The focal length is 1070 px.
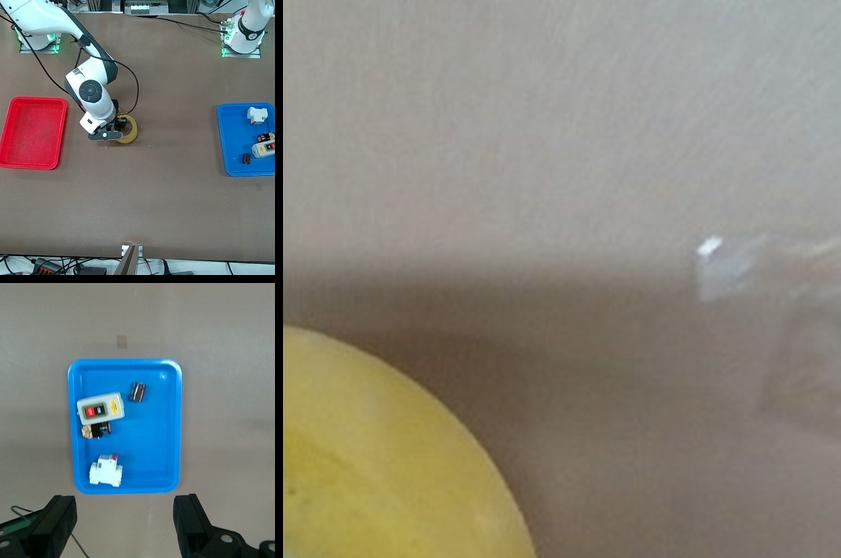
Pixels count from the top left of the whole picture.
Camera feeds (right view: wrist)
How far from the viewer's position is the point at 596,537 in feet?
0.657

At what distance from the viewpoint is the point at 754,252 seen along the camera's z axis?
194mm

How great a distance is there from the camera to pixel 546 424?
19.9 centimetres

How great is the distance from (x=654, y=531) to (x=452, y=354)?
1.99 inches

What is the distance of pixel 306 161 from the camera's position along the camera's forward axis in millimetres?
197

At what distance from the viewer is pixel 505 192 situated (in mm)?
196

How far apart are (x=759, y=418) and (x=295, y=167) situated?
97 millimetres

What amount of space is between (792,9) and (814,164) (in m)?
0.027

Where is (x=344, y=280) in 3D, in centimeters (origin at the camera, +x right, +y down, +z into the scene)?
(-4.0, 0.0, 19.9)

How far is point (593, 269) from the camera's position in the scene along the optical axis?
19.6 centimetres

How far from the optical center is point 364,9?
0.194 m

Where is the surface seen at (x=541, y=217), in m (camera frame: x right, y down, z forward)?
(-0.004, -0.011, 0.195)

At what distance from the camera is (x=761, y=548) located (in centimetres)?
19.9

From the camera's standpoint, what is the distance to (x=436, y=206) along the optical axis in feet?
0.645

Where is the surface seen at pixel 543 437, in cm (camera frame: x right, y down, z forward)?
(-0.3, 3.0, 19.9)

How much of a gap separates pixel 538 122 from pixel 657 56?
2.4 centimetres
